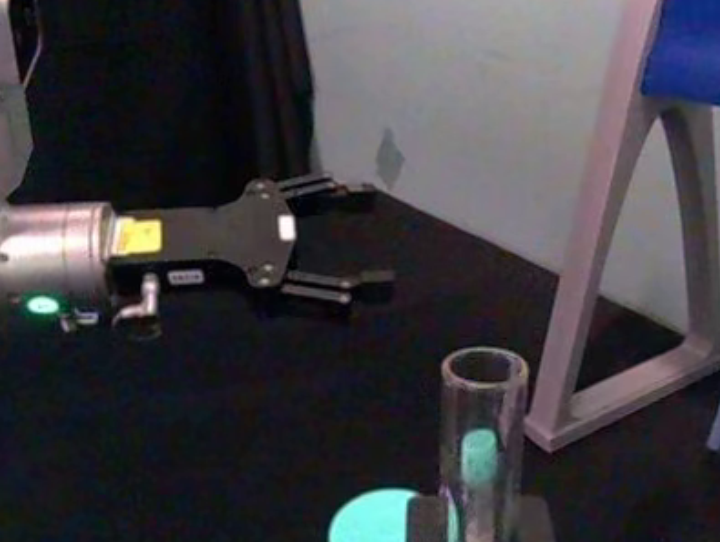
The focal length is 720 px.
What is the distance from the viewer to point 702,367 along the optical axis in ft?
1.493

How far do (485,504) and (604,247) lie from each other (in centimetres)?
26.4

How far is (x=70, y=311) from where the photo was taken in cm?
40.3

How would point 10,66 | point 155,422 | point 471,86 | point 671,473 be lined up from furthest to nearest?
1. point 471,86
2. point 155,422
3. point 671,473
4. point 10,66

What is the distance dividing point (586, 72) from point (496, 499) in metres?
0.480

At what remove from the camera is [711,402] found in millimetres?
436

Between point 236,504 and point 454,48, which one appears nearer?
point 236,504

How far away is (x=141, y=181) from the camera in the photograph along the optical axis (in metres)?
0.982

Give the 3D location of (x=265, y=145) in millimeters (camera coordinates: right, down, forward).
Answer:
(-125, -169, 993)

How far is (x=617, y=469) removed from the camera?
0.389 metres

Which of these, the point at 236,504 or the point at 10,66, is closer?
the point at 10,66

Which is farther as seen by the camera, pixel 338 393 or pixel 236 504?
pixel 338 393

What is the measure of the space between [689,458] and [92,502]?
33.5 cm

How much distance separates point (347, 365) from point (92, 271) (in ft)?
0.646

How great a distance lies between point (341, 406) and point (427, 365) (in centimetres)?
7.3

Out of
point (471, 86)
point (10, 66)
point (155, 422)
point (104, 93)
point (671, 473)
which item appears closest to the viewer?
point (10, 66)

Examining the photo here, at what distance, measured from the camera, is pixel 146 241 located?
0.396m

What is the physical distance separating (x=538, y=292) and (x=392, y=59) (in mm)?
334

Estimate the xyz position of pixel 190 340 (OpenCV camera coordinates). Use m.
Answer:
(-0.130, 0.054, 0.575)

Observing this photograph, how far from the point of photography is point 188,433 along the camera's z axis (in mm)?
460

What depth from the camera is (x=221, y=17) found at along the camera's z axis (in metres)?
0.964

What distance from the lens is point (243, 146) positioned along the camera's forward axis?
3.340 feet

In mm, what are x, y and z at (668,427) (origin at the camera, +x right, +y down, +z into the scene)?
(188, 96, 418)
